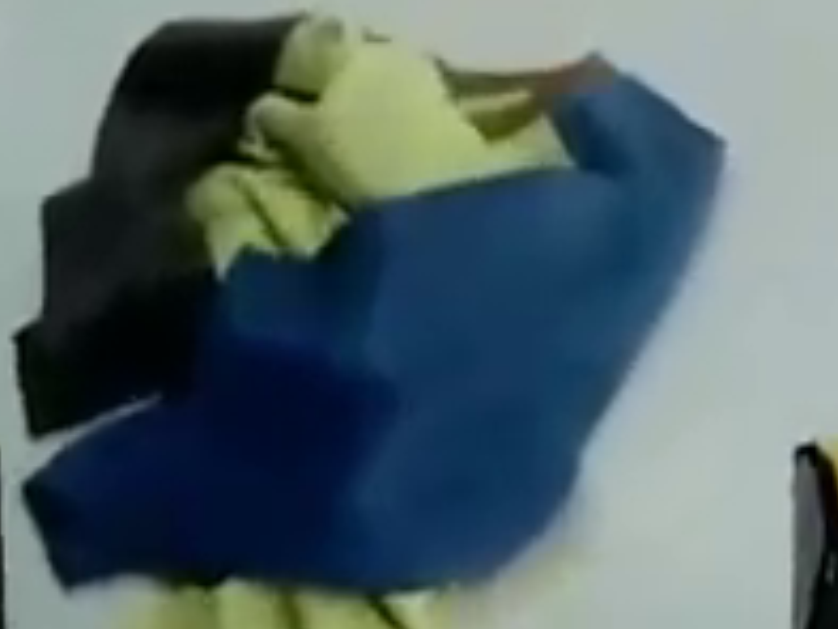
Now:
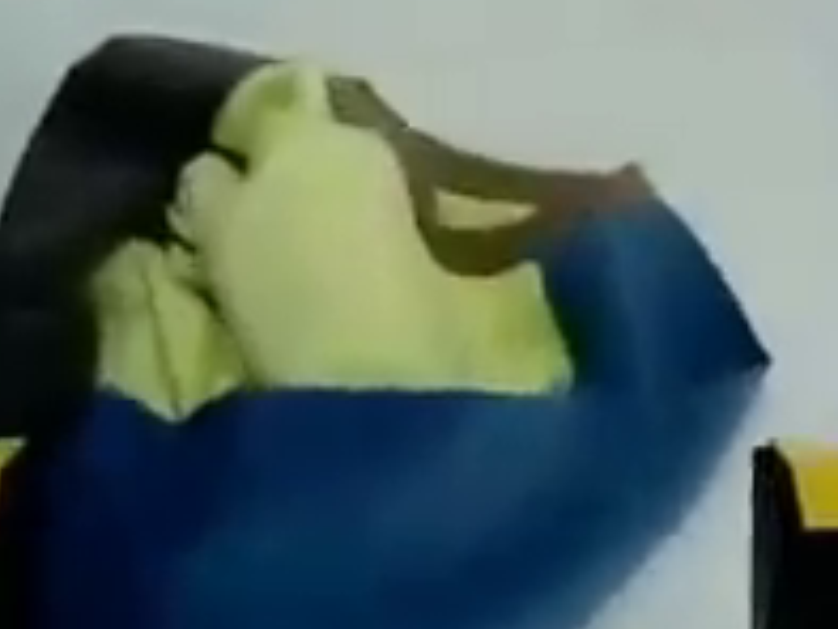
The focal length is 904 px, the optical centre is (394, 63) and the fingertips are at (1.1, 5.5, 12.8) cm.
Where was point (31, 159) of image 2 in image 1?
[111, 121]
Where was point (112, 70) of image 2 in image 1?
[172, 42]
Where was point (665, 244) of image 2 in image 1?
[633, 94]
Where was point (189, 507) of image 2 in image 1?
[336, 299]
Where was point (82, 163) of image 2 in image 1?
[157, 120]
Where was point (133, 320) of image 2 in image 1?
[235, 217]
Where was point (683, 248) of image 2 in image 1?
[646, 98]
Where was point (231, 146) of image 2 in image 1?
[291, 83]
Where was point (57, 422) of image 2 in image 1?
[193, 292]
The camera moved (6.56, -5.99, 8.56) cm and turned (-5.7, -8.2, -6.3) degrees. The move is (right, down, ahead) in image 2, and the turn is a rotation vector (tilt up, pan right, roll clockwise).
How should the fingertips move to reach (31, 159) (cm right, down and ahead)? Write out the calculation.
Same point in image 1: (111, 121)
Lens distortion: significant, but it mostly cancels in the depth
With the camera's turn undone = (111, 121) rotated by (5.7, 8.2, 6.3) degrees = (248, 7)
Shift in x = 248 − 31 = 217 px
Pixels from centre = 248 − 394 = -146 px
Depth = (focal length × move right − pixels from centre × move ahead) / shift = (904 × 6.56 − (-146) × 8.56) / 217 = (5930.24 − (-1249.76)) / 217 = 7180 / 217 = 33.1 cm
Right of the camera ≈ -14.1 cm
Down from the camera ≈ 3.8 cm
Offset = (right, down, depth) − fingertips = (-14.1, 3.8, 33.1) − (1.1, 5.5, 12.8) = (-15.2, -1.7, 20.3) cm
Is that point where the fingertips would close? no
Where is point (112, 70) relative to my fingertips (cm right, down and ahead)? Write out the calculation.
Same point in image 1: (172, 42)
Lens distortion: small
With the camera's turn undone = (172, 42) rotated by (5.7, 8.2, 6.3) degrees = (312, -64)
Shift in x = 312 − 112 = 200 px
Pixels from centre = 312 − 394 = -82 px
Depth = (focal length × move right − pixels from centre × move ahead) / shift = (904 × 6.56 − (-82) × 8.56) / 200 = (5930.24 − (-701.92)) / 200 = 6632.16 / 200 = 33.2 cm
Right of the camera ≈ -10.7 cm
Down from the camera ≈ 0.3 cm
Offset = (right, down, depth) − fingertips = (-10.7, 0.3, 33.2) − (1.1, 5.5, 12.8) = (-11.8, -5.2, 20.4) cm
Is that point where the fingertips would close? no
